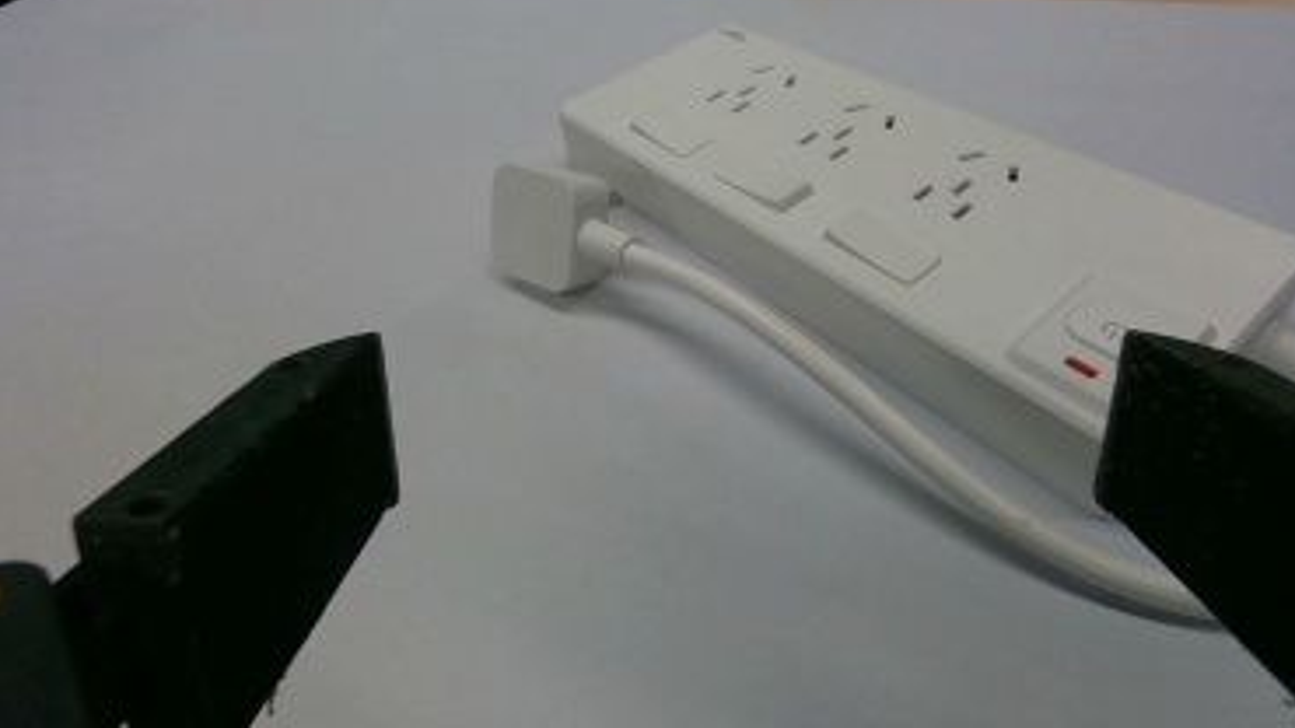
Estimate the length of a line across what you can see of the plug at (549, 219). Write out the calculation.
Real size ≈ 3.6 cm
Opposite edges: (549, 169), (549, 288)
Apparent size = 288 − 169 = 119 px
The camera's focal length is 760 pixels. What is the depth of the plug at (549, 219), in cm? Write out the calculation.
Depth = focal length × real size ÷ apparent size = 760 × 3.6 ÷ 119 = 23.0 cm
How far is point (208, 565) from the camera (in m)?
0.061
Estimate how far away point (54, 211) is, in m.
0.318
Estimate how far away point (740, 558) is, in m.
0.169
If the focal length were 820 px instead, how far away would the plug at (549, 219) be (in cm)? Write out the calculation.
Depth = focal length × real size ÷ apparent size = 820 × 3.6 ÷ 119 = 24.8 cm
